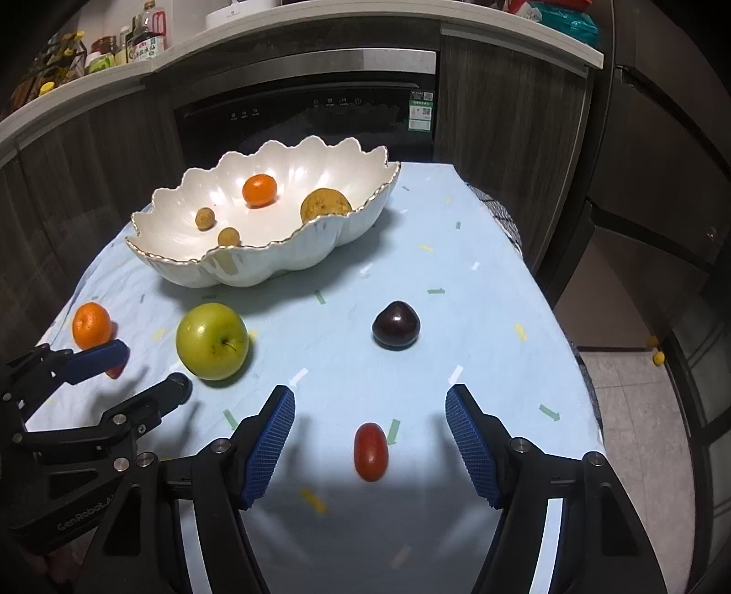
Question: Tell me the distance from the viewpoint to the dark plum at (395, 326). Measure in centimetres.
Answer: about 16.8 cm

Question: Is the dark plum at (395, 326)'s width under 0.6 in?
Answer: nope

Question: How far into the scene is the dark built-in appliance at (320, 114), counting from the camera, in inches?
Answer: about 17.5 in

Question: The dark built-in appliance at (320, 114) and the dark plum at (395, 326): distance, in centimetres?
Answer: about 49.7 cm

